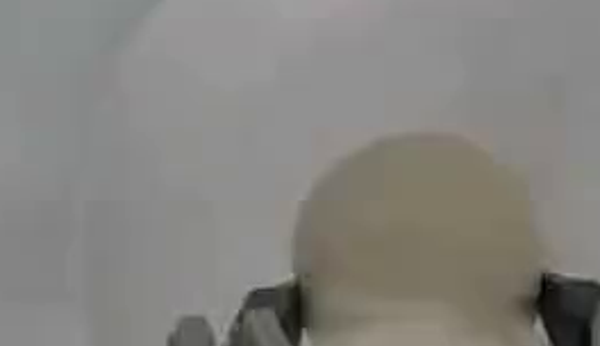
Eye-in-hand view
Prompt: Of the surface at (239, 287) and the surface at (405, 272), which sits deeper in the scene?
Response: the surface at (239, 287)

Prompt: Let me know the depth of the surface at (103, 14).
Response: 0.32m

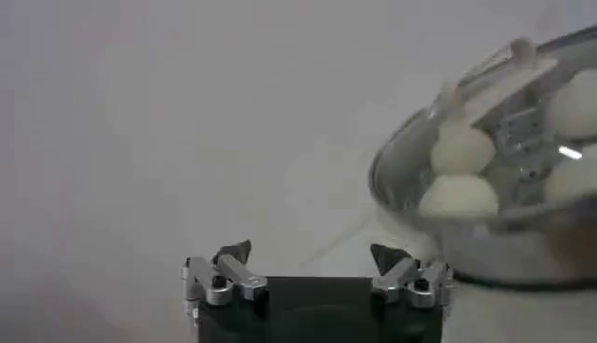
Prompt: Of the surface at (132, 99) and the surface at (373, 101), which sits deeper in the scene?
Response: the surface at (373, 101)

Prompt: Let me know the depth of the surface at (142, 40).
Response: 0.44m

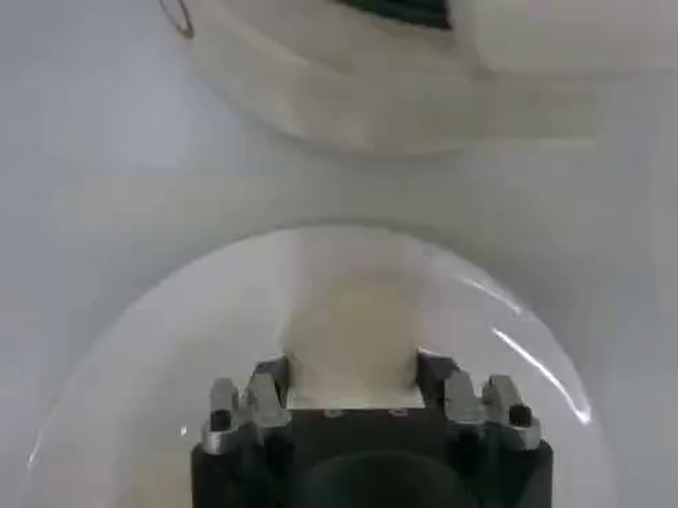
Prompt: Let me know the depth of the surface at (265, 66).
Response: 0.21m

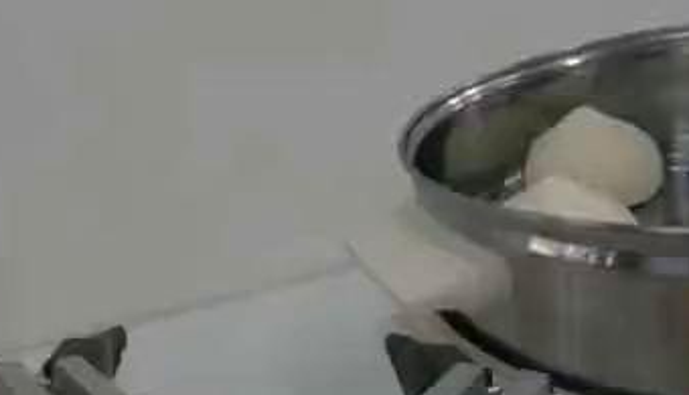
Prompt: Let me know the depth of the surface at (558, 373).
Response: 0.27m

